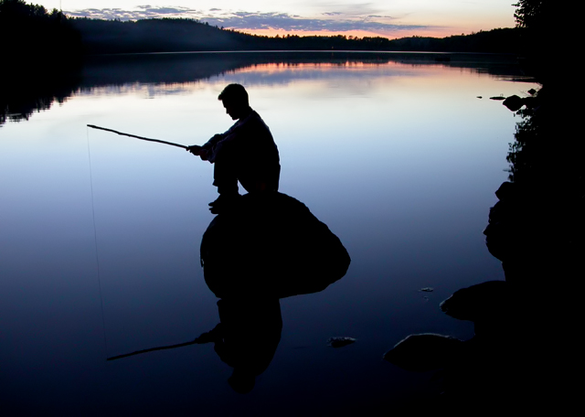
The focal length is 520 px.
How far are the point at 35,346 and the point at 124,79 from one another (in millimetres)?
44533

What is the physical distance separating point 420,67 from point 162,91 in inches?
1836

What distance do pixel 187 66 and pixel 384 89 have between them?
149ft

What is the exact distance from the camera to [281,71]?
5500 centimetres

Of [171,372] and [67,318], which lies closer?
[171,372]

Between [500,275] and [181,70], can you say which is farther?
[181,70]

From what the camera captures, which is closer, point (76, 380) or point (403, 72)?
point (76, 380)

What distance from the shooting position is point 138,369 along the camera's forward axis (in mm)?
4336

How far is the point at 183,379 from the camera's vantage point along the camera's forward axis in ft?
13.7

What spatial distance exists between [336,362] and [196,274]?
94.6 inches

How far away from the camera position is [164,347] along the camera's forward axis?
15.3ft

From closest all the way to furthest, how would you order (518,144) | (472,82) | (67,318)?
(67,318)
(518,144)
(472,82)

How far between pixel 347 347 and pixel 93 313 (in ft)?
8.58

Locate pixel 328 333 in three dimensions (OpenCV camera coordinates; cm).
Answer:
(34, 116, 486)

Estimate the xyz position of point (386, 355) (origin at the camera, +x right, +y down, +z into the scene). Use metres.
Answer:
(0.80, 1.26, 4.46)

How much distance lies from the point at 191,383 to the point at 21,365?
1496 mm

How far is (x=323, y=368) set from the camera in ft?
14.1

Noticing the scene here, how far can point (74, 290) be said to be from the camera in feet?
19.2

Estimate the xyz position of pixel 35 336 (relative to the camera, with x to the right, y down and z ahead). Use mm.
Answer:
(-2384, 1190, 4832)

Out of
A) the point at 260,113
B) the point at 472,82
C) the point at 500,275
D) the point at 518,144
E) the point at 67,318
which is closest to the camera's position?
the point at 67,318

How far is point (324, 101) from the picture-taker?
25625mm

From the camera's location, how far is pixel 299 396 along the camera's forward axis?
400 centimetres

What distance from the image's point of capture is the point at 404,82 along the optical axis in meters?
40.1
